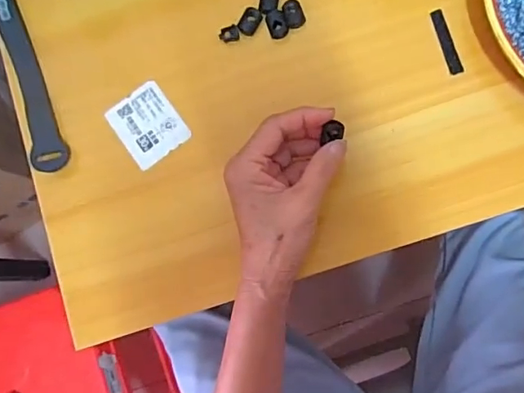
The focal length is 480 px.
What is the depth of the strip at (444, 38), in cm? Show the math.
Edges: (433, 10), (458, 75)
True size ≈ 5.4 cm
Size in the image = sqrt((458 - 433)^2 + (75 - 10)^2) = 70 px
Depth = focal length * true size / size in the image = 480 * 5.4 / 70 = 37.0 cm
